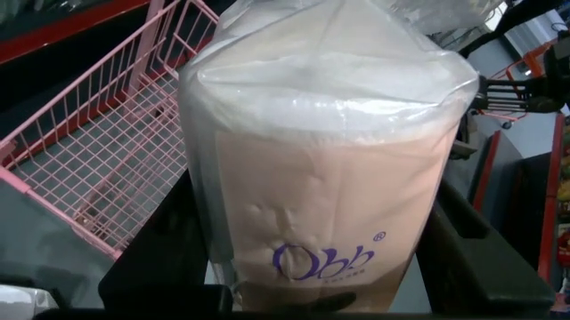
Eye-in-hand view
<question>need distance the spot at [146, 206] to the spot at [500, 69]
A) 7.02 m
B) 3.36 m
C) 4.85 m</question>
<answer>B) 3.36 m</answer>
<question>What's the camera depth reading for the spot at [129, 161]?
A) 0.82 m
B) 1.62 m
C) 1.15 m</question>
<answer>C) 1.15 m</answer>
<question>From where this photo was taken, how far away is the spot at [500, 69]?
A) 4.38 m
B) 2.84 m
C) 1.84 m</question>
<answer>B) 2.84 m</answer>
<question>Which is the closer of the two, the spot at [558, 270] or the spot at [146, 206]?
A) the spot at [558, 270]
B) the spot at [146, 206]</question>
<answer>B) the spot at [146, 206]</answer>
